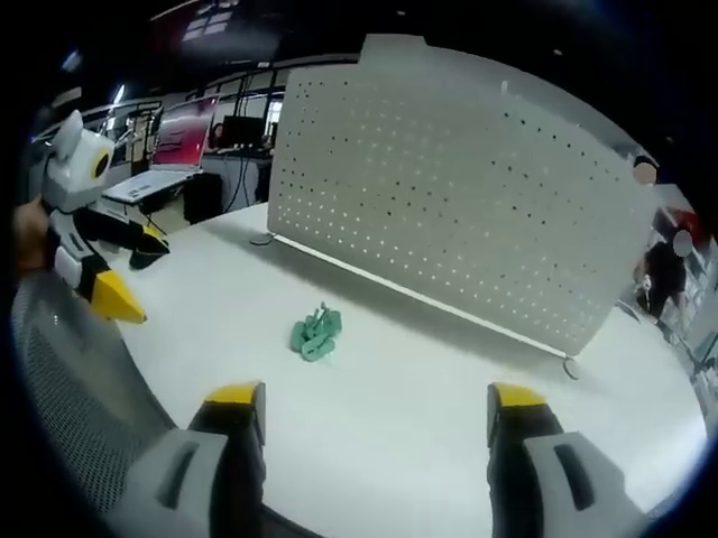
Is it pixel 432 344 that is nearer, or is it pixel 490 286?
pixel 432 344

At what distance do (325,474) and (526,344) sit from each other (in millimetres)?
387

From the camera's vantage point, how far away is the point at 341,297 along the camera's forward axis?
0.37 meters

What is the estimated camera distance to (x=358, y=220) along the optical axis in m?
0.40

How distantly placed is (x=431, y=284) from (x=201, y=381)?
364 mm

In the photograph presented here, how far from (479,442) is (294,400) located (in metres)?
0.20

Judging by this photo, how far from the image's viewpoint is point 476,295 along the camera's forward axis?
0.37m

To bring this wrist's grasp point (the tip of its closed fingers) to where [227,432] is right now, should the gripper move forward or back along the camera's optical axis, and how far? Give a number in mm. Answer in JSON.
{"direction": "back", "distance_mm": 72}

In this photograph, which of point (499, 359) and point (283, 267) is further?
point (283, 267)

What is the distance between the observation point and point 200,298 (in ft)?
0.93

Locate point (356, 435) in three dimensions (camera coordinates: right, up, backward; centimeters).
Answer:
(-1.6, -15.3, -18.8)

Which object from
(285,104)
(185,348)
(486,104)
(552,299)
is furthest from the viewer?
(285,104)

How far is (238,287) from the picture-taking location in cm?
33.1

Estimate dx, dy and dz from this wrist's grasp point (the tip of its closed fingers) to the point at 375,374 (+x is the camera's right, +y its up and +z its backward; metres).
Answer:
(-0.009, -0.061, -0.130)

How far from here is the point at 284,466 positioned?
14.2 cm

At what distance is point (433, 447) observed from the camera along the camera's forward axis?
7.31 inches

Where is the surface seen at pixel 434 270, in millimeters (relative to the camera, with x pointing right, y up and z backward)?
(101, 7, -380)

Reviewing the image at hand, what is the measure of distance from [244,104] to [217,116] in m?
0.68

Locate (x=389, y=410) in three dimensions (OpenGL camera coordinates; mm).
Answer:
(18, -143, -220)

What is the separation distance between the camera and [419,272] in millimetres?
393

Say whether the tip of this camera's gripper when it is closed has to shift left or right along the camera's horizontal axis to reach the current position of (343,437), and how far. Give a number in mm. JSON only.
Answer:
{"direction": "left", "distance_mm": 39}

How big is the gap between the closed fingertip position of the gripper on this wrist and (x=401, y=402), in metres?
0.13

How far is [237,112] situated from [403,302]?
18.519 feet

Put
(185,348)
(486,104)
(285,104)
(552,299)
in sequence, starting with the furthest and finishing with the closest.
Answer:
1. (285,104)
2. (552,299)
3. (486,104)
4. (185,348)

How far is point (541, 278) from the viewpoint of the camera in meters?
0.31

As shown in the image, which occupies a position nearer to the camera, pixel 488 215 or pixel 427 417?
pixel 427 417

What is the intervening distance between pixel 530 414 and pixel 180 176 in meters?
0.80
